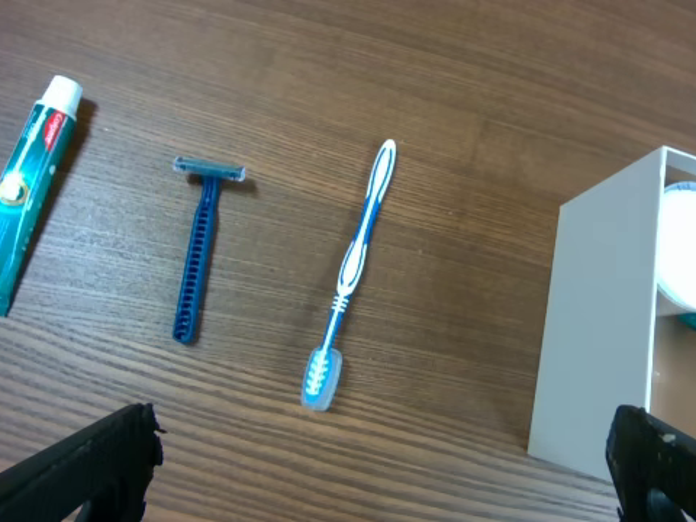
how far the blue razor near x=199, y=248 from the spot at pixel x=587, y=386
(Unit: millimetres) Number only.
243
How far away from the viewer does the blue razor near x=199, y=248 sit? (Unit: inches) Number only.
11.7
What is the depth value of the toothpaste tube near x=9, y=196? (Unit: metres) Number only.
0.280
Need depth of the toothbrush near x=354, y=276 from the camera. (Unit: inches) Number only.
11.8
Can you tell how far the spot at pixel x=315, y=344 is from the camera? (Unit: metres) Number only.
0.300
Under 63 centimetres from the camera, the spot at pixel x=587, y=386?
Yes.
